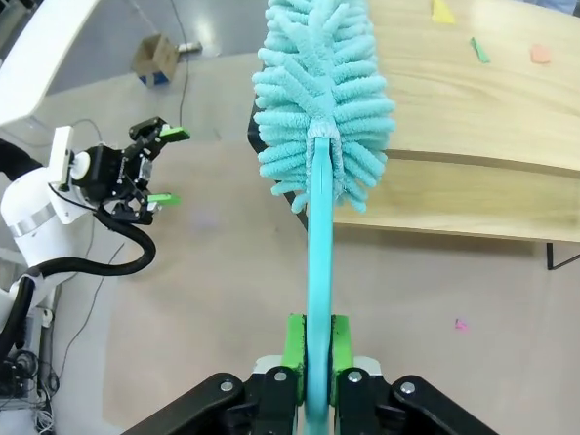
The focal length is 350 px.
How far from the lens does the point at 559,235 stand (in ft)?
1.131

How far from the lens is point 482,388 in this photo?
44.7cm

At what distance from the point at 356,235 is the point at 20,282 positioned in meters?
0.515

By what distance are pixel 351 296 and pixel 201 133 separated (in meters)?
1.518

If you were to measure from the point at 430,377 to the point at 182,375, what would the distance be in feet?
1.363

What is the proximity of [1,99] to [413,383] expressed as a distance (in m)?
1.711

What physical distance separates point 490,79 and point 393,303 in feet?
1.237

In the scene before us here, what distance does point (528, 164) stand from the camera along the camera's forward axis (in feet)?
0.693

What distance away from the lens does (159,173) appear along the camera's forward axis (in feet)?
2.285

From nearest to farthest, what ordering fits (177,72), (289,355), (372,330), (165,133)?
(289,355) < (165,133) < (372,330) < (177,72)

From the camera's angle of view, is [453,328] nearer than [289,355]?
No

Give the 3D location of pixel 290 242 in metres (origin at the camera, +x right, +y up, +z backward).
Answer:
(0.001, -0.042, -0.589)

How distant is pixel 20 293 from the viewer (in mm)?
355

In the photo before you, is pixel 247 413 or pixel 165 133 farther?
pixel 165 133

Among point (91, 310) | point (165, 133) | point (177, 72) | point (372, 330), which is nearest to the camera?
point (165, 133)

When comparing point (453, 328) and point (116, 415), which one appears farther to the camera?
point (116, 415)

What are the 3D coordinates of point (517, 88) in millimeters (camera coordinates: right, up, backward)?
(182, 106, -228)

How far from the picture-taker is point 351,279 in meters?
0.549

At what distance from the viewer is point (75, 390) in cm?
152.0

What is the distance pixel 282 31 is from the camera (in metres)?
0.150

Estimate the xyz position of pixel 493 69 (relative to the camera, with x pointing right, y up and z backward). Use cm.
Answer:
(16.6, 12.3, -23.8)

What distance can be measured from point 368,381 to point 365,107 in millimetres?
106

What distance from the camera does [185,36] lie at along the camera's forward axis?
211.2cm
